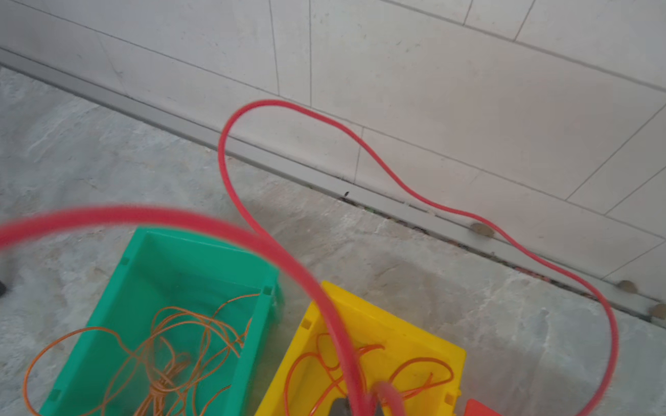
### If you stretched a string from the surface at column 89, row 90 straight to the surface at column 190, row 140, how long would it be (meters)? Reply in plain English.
The Euclidean distance from the surface at column 89, row 90 to the surface at column 190, row 140 measures 0.171 m.

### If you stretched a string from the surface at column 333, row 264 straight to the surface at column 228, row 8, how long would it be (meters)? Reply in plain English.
The Euclidean distance from the surface at column 333, row 264 to the surface at column 228, row 8 measures 0.246 m.

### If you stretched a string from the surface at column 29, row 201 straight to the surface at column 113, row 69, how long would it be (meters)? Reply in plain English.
The Euclidean distance from the surface at column 29, row 201 to the surface at column 113, row 69 measures 0.177 m.

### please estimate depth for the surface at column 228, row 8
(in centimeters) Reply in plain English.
From where the picture was taken, the surface at column 228, row 8 is about 31.5 cm away.

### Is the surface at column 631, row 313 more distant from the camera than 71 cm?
No

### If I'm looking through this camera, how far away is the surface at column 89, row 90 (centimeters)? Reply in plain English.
The surface at column 89, row 90 sits 49.0 cm from the camera.

